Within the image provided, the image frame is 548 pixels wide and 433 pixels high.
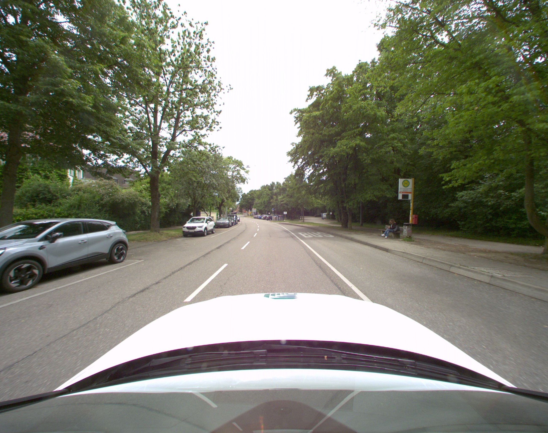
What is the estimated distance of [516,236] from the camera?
11420mm

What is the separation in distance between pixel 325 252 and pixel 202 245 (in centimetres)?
664

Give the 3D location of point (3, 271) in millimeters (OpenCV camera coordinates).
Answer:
(-5633, 1130, 4210)

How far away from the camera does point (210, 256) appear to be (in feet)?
26.1

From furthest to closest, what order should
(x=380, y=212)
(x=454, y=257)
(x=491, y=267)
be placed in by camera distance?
(x=380, y=212), (x=454, y=257), (x=491, y=267)

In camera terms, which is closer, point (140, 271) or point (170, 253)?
point (140, 271)

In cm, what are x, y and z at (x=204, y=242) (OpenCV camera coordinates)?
(-446, 163, 1248)

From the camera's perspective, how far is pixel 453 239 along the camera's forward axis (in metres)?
12.3

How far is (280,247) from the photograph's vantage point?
10.1 meters

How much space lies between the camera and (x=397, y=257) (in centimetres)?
736

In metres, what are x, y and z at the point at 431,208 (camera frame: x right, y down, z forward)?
(13.02, -0.56, 17.34)

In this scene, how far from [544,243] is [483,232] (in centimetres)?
826

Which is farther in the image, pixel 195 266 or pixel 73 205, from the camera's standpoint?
pixel 73 205

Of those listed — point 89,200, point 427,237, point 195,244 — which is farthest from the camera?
point 89,200

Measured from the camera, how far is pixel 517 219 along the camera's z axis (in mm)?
11012

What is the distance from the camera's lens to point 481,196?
12.5m

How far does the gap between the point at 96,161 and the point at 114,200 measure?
879cm

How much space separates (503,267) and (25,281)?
11.3m

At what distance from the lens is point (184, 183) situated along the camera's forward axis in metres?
19.8

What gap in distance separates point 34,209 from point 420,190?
3055 cm

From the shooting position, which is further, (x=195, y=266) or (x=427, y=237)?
(x=427, y=237)

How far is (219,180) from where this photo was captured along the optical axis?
2179 cm

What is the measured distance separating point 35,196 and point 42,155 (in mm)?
8499
